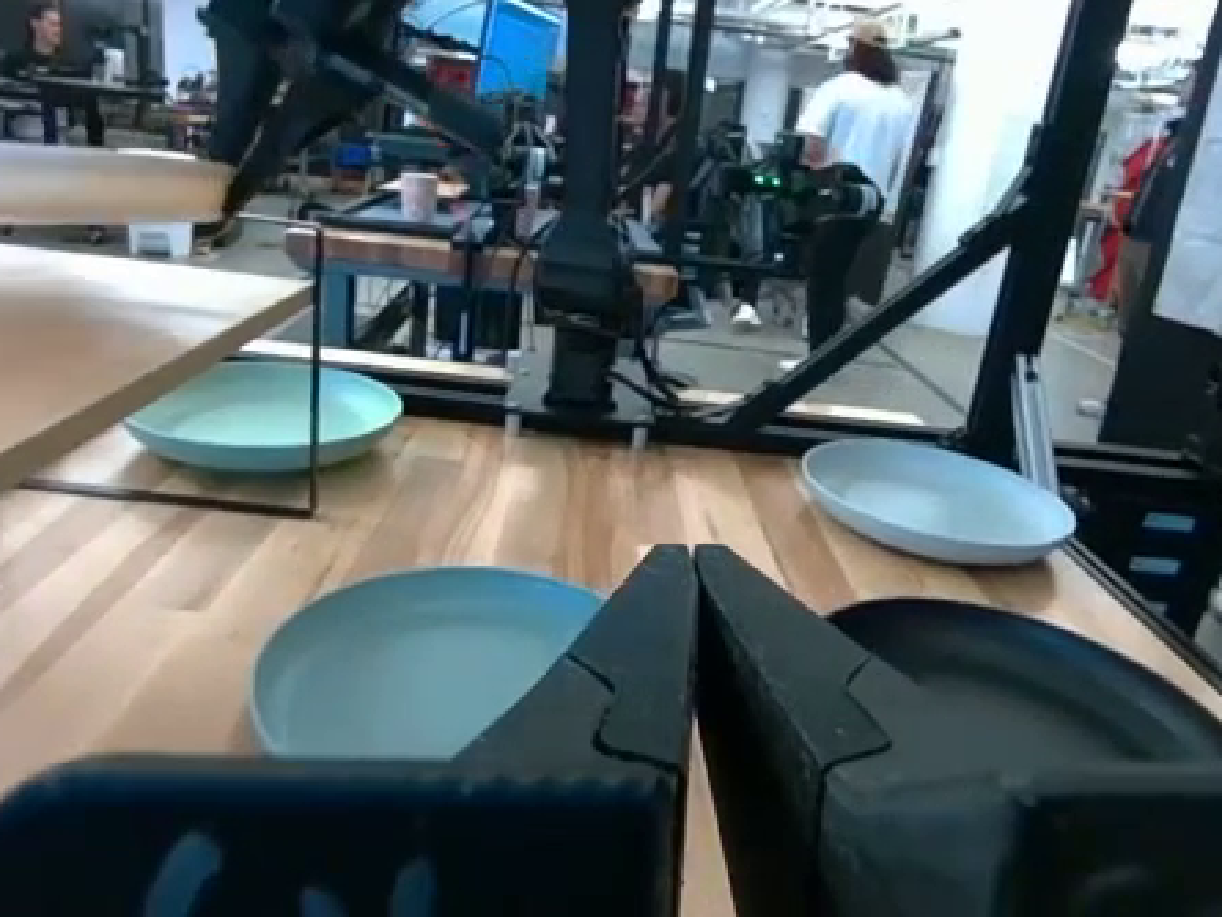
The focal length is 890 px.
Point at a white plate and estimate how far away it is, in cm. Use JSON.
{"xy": [921, 495], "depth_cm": 71.5}
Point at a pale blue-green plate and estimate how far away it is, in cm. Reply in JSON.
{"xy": [248, 424], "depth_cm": 66.3}
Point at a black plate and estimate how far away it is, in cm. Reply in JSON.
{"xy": [1055, 701], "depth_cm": 44.5}
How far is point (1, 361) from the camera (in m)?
0.316
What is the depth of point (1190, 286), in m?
2.746
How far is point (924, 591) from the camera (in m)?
0.556
